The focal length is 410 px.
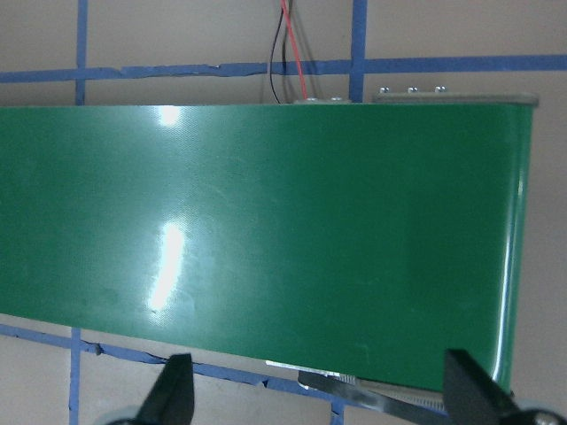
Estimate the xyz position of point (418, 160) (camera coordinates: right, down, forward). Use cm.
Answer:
(6.9, -2.7, 21.5)

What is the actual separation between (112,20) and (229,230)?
22.3 centimetres

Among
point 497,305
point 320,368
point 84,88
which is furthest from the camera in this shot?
point 84,88

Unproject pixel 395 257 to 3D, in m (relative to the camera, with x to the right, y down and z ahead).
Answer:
(0.058, 0.024, 0.220)

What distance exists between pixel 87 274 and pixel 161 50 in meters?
0.18

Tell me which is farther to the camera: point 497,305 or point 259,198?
point 259,198

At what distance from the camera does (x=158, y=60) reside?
1.078 ft

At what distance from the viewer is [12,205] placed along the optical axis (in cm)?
29.0

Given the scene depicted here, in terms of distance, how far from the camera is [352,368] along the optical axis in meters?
0.23

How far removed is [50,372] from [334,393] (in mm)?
280

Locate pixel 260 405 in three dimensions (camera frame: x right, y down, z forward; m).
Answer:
(-0.021, 0.153, 0.323)

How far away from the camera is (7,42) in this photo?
0.37 meters

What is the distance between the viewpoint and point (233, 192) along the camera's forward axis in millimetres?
244

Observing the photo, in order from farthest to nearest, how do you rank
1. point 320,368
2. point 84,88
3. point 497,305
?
point 84,88, point 320,368, point 497,305

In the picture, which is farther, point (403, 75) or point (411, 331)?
point (403, 75)

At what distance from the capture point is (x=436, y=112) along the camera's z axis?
21.0 cm

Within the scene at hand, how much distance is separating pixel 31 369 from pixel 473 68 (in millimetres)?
452

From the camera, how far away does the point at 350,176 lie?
0.736 feet

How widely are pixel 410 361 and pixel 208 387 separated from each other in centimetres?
18.6

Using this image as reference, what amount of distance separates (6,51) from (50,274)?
0.23 meters

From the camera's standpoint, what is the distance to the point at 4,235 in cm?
29.2

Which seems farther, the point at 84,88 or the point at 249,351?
the point at 84,88

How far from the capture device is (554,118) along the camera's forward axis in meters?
0.26
